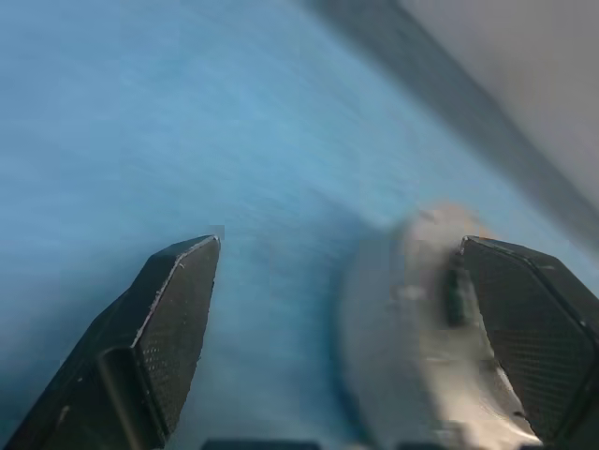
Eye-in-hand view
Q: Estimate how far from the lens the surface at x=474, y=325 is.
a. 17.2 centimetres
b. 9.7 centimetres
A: b
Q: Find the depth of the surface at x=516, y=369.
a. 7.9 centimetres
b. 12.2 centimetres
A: a
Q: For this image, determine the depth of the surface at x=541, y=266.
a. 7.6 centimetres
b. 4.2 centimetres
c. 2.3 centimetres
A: a
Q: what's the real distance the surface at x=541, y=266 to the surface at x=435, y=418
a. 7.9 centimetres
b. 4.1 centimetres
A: b
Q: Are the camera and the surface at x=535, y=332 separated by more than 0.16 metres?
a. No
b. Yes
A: a
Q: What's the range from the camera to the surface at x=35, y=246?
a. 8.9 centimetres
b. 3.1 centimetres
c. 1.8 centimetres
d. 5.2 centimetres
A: a
